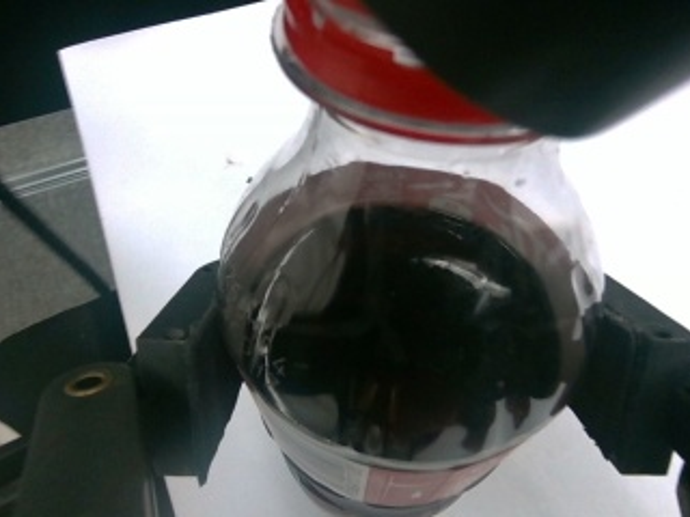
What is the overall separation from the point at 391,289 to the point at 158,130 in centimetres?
29.8

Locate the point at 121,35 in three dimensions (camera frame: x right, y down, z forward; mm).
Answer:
(-185, -186, 389)

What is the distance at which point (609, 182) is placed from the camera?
27.5cm

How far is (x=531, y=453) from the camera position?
0.187m

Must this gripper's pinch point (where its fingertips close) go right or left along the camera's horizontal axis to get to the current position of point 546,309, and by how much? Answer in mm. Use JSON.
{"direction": "right", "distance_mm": 19}

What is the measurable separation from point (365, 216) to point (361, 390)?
2.5cm

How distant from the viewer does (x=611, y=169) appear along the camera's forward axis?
0.924 ft

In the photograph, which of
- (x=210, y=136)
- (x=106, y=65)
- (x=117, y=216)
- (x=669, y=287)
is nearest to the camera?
(x=669, y=287)

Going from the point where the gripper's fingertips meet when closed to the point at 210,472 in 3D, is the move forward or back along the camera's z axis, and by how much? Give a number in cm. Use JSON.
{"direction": "forward", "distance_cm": 7.4}

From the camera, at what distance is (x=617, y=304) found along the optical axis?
0.081 m

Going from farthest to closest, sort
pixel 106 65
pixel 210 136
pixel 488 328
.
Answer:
pixel 106 65 → pixel 210 136 → pixel 488 328

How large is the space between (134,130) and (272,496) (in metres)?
0.252

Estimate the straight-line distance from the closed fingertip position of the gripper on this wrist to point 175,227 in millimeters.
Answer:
187

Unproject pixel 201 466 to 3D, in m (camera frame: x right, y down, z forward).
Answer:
(-0.022, 0.033, 0.073)

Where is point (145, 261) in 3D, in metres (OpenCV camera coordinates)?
(-0.106, 0.002, 0.251)

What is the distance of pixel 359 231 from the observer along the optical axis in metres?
0.065

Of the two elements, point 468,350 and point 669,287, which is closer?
point 468,350

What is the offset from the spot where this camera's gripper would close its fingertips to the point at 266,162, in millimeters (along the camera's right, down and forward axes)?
(-59, -66, 182)

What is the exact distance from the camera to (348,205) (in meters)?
0.066

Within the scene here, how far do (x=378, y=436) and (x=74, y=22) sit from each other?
2.171ft

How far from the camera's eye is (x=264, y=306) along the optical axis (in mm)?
72

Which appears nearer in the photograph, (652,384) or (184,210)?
(652,384)

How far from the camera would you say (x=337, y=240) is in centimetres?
6.6

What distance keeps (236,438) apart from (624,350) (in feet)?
0.527

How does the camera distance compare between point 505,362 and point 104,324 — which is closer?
point 505,362

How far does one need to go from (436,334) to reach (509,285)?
0.013m

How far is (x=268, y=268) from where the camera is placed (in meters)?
0.072
